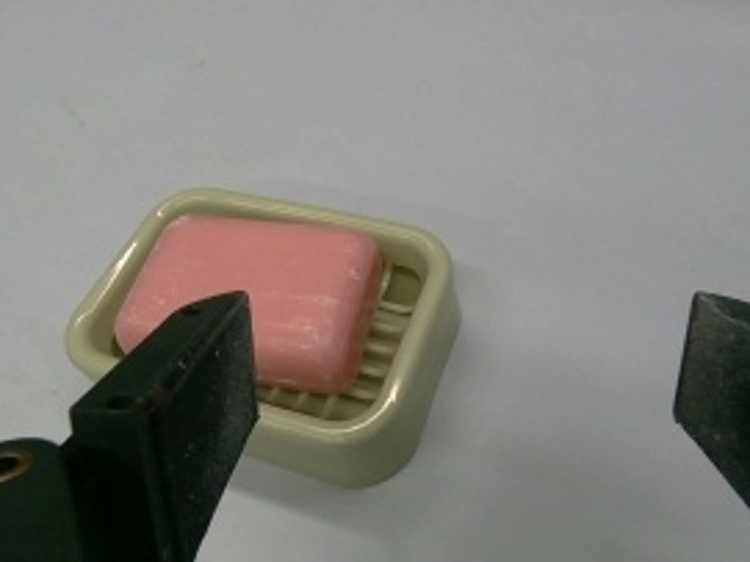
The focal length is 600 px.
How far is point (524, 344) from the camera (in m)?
0.217
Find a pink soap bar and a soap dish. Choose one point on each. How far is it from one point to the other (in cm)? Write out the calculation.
Pink soap bar: pixel (305, 267), depth ≈ 19.0 cm
Soap dish: pixel (341, 438), depth ≈ 17.2 cm
Offset across the image ≈ 5.2 cm
Depth offset = 19.0 - 17.2 = 1.8 cm
Straight-line distance = sqrt(offset across the image^2 + depth offset^2) = sqrt(5.2^2 + 1.8^2) = 5.5 cm
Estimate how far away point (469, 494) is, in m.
0.190
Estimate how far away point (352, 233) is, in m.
0.197
